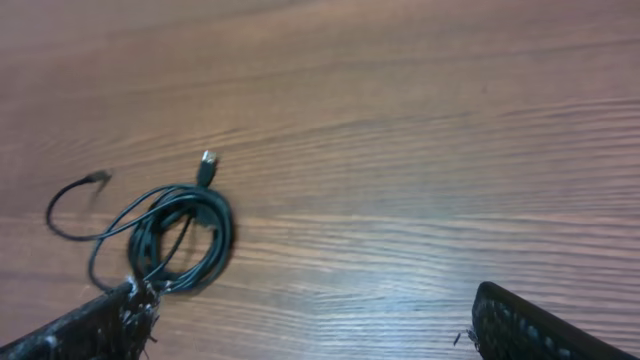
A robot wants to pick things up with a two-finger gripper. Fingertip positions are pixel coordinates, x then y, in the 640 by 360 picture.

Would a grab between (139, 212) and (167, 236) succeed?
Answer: Yes

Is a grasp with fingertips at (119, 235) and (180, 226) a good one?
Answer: No

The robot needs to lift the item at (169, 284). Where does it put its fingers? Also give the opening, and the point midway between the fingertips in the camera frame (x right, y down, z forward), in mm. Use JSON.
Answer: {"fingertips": [[174, 239], [201, 236]], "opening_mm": 32, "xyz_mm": [-135, 62, 338]}

